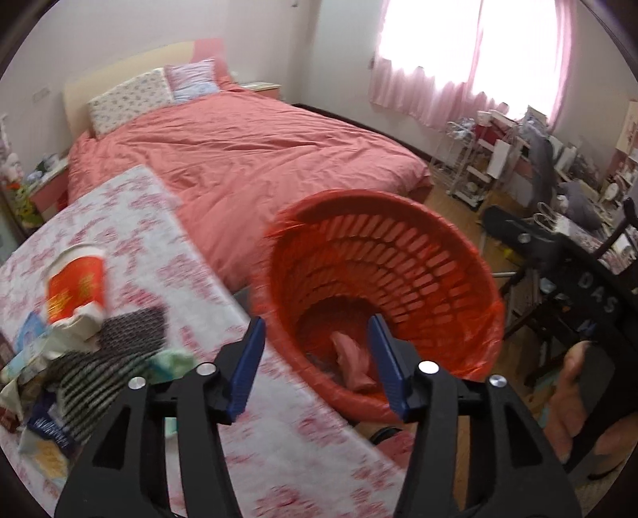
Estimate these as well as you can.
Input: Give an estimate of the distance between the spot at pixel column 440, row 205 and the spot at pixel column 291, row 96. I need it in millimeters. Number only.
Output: 2257
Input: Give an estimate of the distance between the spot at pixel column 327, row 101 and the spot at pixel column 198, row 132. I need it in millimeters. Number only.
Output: 1991
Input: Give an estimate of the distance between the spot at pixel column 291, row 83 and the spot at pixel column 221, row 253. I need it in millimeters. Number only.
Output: 2852
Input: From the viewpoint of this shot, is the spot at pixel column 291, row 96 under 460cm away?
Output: yes
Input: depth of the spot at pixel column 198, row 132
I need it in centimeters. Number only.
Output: 104.5
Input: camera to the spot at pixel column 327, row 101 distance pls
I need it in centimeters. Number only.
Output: 245.7
